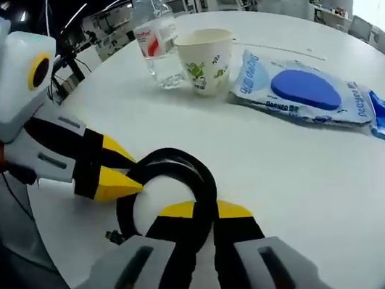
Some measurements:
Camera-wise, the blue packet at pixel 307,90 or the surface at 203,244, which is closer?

the surface at 203,244

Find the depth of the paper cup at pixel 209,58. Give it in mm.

around 150 mm

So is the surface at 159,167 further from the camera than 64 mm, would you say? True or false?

true

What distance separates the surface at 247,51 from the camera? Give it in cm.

around 19.9 cm

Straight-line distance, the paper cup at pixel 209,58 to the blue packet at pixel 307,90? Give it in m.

around 0.137 m

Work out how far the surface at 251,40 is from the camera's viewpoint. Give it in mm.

around 295 mm

